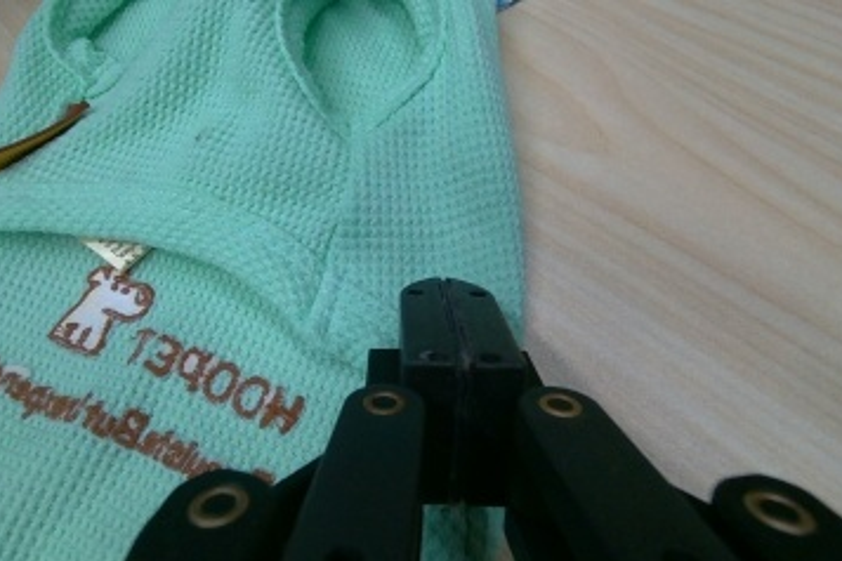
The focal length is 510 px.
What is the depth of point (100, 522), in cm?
11.0
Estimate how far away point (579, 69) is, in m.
0.147
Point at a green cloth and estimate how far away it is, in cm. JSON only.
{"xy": [286, 149], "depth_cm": 13.6}
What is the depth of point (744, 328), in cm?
11.2
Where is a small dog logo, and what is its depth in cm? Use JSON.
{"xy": [119, 300], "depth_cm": 13.2}
